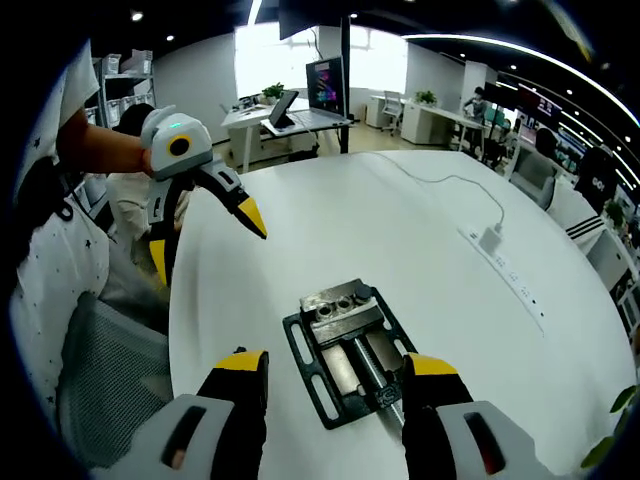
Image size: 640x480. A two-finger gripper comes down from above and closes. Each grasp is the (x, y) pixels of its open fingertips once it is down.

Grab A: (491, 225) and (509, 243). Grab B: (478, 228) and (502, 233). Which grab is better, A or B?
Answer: B

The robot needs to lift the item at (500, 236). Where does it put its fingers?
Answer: [[484, 226], [502, 245]]

